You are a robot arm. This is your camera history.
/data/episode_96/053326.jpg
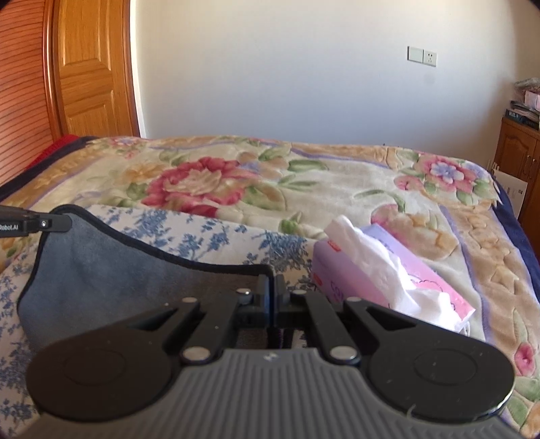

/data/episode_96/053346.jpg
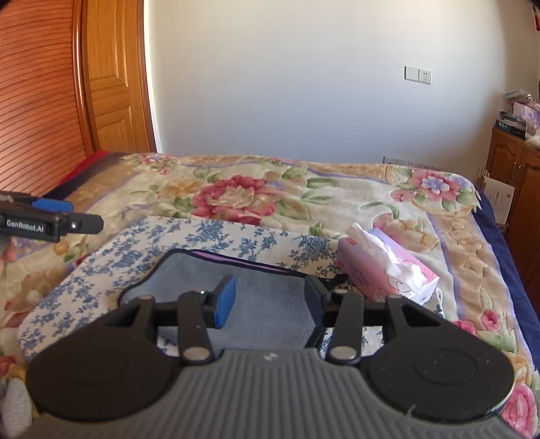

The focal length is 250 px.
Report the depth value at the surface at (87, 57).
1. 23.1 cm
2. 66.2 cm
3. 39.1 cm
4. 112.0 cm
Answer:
2.
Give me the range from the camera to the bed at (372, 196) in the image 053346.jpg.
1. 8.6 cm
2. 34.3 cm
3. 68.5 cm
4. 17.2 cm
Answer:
3.
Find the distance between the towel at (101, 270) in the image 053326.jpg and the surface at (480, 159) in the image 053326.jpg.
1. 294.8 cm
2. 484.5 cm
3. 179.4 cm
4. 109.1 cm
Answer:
3.
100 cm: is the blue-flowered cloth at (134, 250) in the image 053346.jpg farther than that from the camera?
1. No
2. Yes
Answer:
1.
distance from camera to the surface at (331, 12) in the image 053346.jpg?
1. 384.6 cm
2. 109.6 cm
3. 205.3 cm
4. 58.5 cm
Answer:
2.
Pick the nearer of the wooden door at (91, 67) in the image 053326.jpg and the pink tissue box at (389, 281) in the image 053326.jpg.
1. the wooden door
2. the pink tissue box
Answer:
2.
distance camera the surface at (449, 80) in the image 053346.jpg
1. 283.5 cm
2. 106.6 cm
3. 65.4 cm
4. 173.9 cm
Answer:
2.
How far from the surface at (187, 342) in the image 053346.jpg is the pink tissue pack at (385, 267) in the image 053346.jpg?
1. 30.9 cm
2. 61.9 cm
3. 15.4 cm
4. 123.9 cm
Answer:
1.
